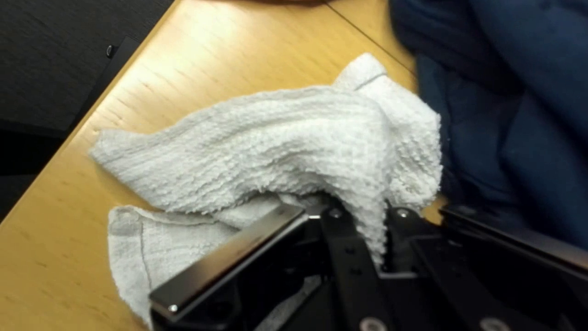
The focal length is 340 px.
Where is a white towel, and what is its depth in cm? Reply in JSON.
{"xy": [340, 139], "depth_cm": 13.3}
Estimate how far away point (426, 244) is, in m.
0.106
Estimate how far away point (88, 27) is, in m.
0.823
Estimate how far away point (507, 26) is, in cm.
13.2
